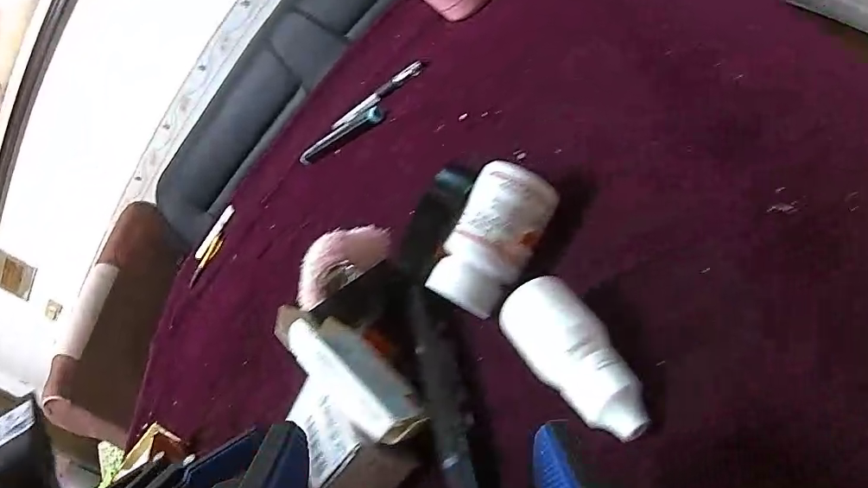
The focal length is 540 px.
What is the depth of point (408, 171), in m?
0.359
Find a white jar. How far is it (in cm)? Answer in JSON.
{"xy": [556, 333], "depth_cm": 16.5}
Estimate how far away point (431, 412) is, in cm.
20.8
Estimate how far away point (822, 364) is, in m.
0.109
